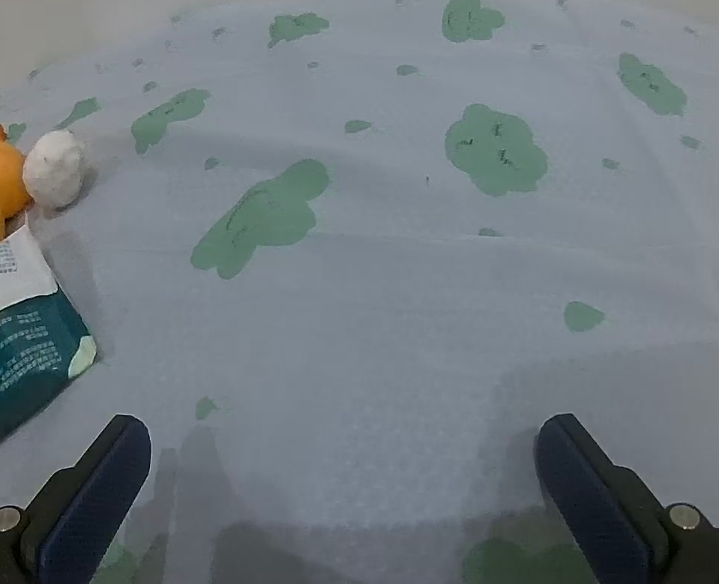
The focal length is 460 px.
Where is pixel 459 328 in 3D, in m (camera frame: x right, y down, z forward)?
(0.031, 0.011, 0.141)

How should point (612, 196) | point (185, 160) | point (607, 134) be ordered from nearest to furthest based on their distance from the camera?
point (612, 196)
point (607, 134)
point (185, 160)

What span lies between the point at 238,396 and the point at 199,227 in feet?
0.265

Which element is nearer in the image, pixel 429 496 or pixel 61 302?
pixel 429 496

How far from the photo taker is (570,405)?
0.121 meters

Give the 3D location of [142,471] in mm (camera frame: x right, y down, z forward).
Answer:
(-54, 45, 100)

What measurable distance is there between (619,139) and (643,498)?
175 millimetres

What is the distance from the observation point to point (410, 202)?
0.174m

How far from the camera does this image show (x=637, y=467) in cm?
10.6

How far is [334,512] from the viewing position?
0.112 metres

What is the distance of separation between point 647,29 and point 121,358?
38.8 centimetres

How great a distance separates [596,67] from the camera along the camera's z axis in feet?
0.735

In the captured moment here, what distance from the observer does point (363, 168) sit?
0.621 feet

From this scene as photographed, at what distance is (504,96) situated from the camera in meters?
0.212

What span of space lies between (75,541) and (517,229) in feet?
0.529

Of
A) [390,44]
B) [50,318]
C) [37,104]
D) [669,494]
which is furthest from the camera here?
[37,104]

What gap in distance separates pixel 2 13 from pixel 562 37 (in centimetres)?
58.2

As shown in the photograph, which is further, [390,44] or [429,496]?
[390,44]

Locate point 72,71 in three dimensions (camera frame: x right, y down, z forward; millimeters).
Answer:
(-285, -220, 357)

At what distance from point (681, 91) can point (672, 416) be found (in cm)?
20.7

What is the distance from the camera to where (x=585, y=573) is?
91 millimetres

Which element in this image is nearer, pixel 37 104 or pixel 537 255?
pixel 537 255

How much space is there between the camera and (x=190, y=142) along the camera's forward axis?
0.223 m
